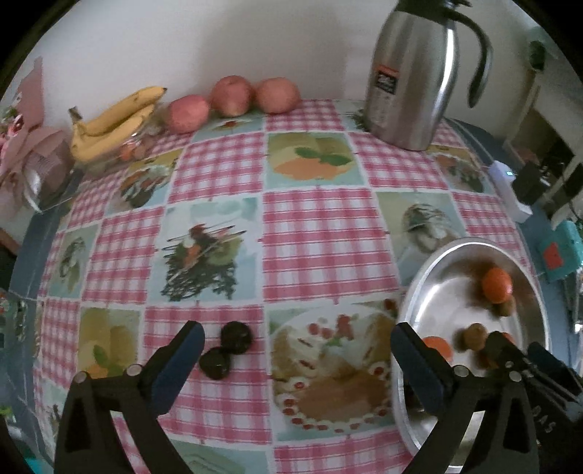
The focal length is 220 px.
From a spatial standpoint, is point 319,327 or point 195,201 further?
point 195,201

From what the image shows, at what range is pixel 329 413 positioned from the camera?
0.144 meters

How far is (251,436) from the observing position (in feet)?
0.442

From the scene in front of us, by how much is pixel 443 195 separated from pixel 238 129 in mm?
311

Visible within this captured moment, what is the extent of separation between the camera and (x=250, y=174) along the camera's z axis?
0.250 m

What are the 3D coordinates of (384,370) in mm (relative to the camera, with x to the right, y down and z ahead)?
(74, 94, 158)

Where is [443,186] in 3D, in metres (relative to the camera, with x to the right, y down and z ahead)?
(0.201, -0.095, 0.245)

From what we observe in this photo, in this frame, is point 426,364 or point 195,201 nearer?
point 426,364

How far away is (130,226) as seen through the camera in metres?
0.225

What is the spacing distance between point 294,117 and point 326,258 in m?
0.256

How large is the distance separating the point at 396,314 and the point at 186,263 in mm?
203

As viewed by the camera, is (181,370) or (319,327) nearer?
(181,370)

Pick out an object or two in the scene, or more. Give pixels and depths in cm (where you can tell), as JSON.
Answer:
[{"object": "steel thermos jug", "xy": [412, 73]}, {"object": "bowl", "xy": [426, 277], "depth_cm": 16.2}]

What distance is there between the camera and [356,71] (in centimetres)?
29.8

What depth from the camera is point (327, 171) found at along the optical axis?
0.824 feet

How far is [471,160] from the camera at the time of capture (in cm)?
28.0

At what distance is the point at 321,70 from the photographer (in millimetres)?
299

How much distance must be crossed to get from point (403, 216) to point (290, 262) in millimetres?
136
